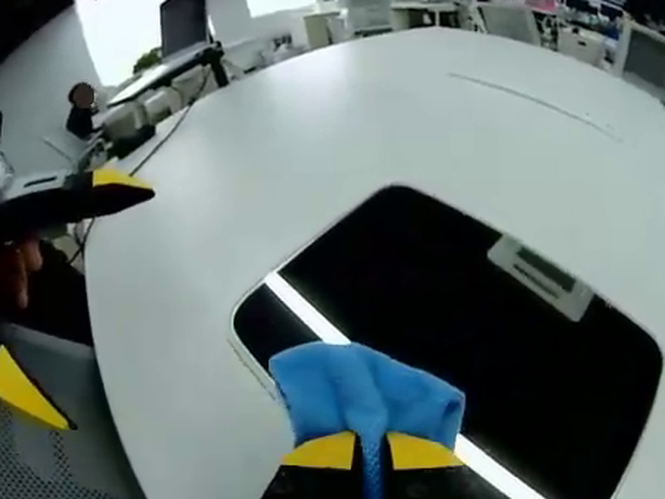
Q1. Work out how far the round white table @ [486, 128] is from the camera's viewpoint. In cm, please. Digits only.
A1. 28.5

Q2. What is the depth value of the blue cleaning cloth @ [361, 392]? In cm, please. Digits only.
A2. 11.0

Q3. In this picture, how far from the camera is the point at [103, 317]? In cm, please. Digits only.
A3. 21.1

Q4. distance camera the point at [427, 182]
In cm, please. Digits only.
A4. 23.3

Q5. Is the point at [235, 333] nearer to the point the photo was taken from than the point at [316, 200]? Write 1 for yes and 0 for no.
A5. 1

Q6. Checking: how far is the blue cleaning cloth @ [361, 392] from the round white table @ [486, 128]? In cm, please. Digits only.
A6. 29.8

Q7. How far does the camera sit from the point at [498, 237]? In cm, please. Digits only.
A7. 17.7

